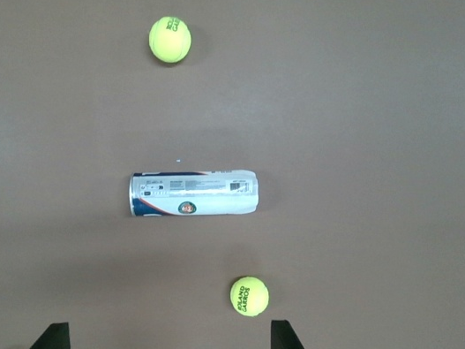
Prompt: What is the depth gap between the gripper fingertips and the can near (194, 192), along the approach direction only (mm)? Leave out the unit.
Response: 395

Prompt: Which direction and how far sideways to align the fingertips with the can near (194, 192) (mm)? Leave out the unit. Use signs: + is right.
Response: 16

